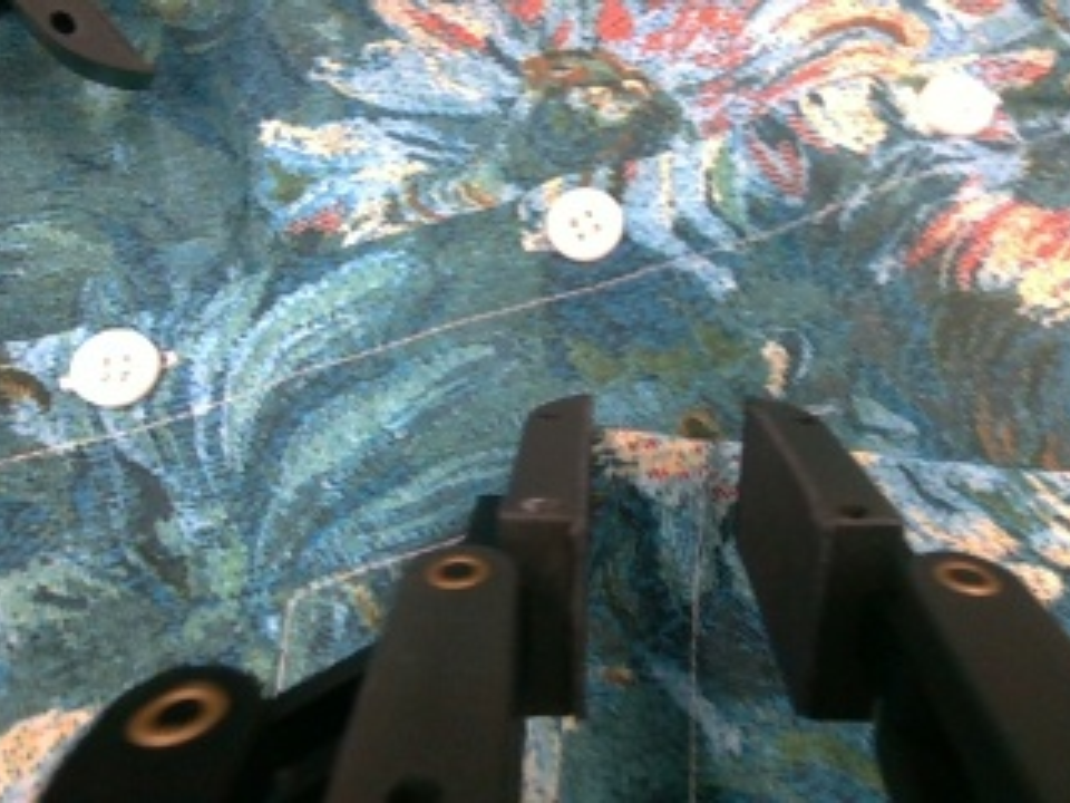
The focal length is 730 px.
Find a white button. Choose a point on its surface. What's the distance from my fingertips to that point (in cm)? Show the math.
Where the fingertips would meet: at (651, 457), depth ≈ 11.2 cm
White button: at (583, 215), depth ≈ 12.5 cm
Ahead = object depth - fingertip depth = 12.5 - 11.2 = 1.3 cm
Right of the fingertips ≈ -1.1 cm
Down from the fingertips ≈ -4.0 cm
Straight-line distance = sqrt(ahead^2 + right^2 + down^2) = sqrt(1.3^2 + (-1.1)^2 + (-4.0)^2) = 4.3 cm
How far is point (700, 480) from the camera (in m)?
0.112
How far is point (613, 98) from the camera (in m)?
0.132
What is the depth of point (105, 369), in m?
0.114
